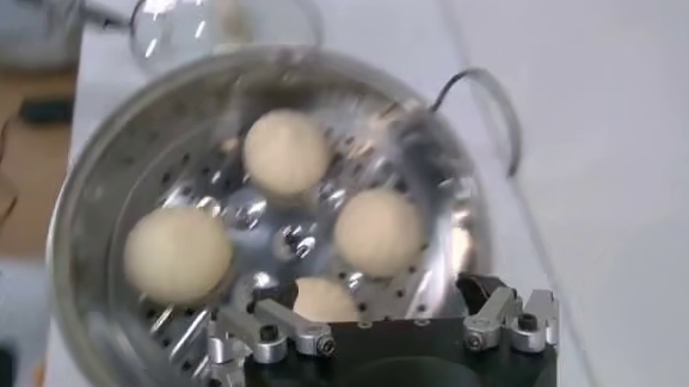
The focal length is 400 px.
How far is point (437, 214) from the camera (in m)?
0.341
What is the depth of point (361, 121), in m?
0.376
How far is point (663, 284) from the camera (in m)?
0.567
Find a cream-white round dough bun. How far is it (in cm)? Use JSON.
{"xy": [179, 247], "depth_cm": 28.2}
